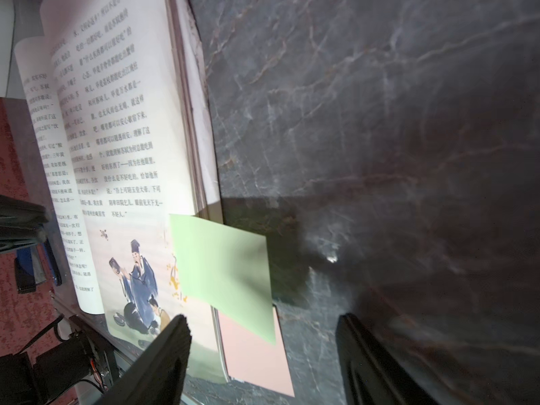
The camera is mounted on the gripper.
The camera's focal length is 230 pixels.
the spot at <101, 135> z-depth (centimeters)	16
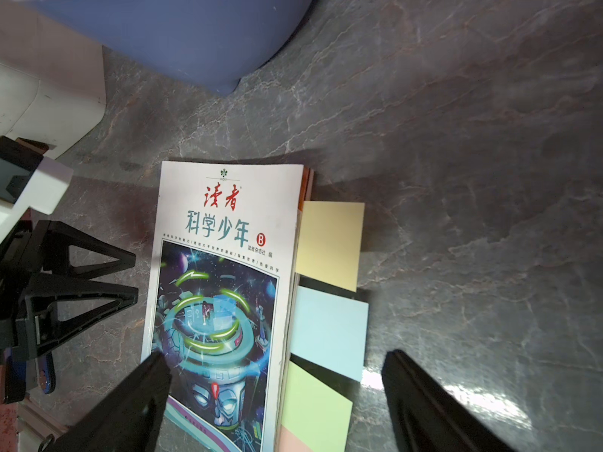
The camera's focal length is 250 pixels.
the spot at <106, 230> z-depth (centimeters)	34
